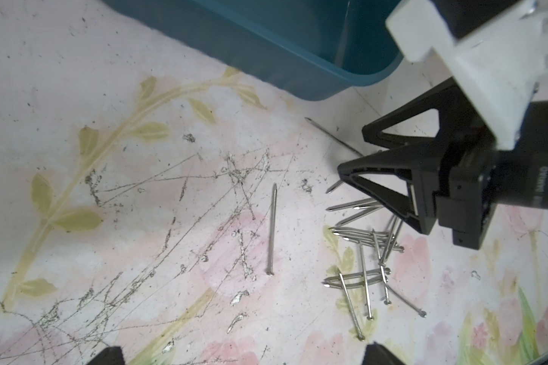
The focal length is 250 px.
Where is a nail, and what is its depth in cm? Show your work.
Location: (360, 334)
Opposite edges: (338, 272), (362, 340)
Size in pixels = √((362 − 338)² + (340 − 272)²) = 72 px
Real size ≈ 7.0 cm
Depth = focal length × real size ÷ size in pixels = 250 × 7.0 ÷ 72 = 24.3 cm
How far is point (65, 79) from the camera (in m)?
0.17
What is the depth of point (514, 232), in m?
0.33
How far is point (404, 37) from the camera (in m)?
0.13
